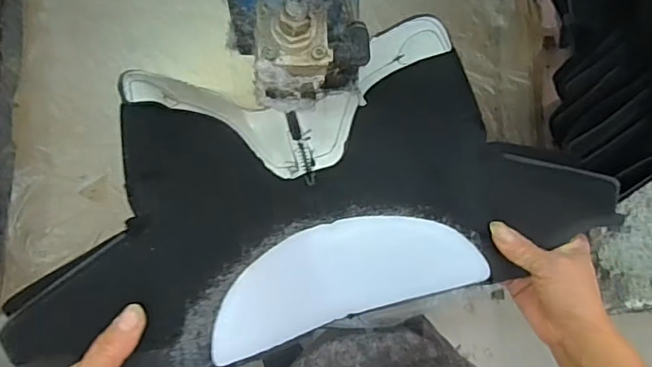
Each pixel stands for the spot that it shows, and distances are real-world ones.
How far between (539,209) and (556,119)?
0.557 feet

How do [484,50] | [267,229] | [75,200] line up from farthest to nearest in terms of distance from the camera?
[484,50] → [75,200] → [267,229]

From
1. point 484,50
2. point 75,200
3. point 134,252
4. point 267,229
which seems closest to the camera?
point 134,252

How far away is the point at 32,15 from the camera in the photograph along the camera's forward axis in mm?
615

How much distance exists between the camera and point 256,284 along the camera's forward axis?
14.61 inches

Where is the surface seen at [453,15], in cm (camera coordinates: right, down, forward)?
(16.6, -21.9, 67.6)

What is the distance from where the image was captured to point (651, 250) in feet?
1.926

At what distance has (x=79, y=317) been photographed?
1.011ft

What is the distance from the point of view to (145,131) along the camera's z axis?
361 millimetres

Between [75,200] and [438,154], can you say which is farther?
[75,200]

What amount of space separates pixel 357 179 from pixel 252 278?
11.6 centimetres

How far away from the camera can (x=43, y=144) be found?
23.93 inches

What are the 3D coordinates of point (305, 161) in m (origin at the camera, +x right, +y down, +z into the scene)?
(-0.016, -0.018, 0.412)

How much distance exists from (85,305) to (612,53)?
524 mm

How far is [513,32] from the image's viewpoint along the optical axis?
675mm

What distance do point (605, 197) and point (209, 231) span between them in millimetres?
296

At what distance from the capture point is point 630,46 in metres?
0.509

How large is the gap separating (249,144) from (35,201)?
13.16 inches

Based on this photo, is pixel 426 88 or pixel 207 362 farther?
pixel 426 88

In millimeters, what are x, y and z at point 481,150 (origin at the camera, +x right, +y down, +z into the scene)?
(123, -26, 413)

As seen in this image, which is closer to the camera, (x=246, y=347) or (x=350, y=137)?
(x=246, y=347)

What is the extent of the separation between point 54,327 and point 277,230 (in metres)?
0.158

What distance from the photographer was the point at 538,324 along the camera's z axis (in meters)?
0.409
